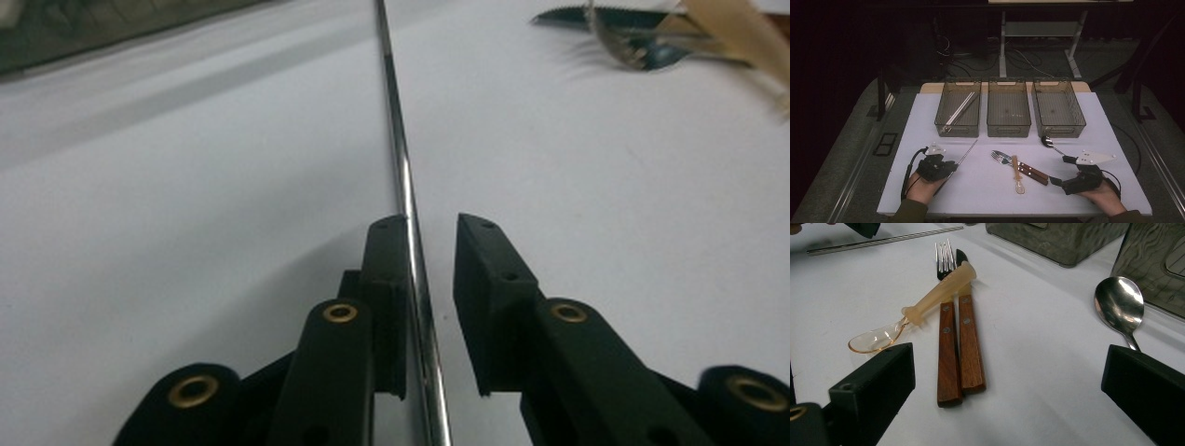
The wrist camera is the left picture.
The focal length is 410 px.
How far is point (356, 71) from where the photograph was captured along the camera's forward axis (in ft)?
0.516

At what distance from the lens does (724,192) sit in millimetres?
162

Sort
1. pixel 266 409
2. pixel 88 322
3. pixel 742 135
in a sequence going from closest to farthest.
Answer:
pixel 266 409 < pixel 88 322 < pixel 742 135

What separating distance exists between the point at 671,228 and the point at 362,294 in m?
0.133

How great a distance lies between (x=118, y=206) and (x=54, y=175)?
0.022 meters

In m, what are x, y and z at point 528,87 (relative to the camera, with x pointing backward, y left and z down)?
(-0.169, -0.056, -0.057)

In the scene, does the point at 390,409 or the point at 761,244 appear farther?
the point at 761,244

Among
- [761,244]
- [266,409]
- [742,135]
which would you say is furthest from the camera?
[742,135]

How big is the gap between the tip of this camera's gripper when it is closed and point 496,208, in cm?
4.0

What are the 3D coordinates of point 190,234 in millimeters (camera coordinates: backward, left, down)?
(-120, 61, 3)

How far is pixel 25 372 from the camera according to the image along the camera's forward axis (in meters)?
0.099

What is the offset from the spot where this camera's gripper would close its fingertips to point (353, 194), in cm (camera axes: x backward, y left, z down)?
(-2.1, 2.4, -1.7)

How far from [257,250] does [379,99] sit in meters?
0.073

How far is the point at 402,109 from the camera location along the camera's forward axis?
0.153 metres

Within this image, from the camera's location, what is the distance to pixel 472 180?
144 millimetres

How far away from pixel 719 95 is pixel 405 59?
0.489ft

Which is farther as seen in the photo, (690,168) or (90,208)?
(690,168)

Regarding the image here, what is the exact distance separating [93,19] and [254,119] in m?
0.057

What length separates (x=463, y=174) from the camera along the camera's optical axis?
0.145 m

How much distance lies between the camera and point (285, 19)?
16.3 cm

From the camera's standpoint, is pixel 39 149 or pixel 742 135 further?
pixel 742 135

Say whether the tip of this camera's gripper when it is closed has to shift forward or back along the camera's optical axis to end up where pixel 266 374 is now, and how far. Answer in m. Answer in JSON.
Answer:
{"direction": "back", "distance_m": 0.047}

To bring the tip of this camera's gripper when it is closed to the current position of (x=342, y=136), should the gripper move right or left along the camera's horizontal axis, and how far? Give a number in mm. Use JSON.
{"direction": "left", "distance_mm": 28}

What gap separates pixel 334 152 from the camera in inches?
5.52

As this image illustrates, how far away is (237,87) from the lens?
0.476 feet

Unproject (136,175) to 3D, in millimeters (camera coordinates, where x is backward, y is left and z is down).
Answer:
(-125, 80, -15)
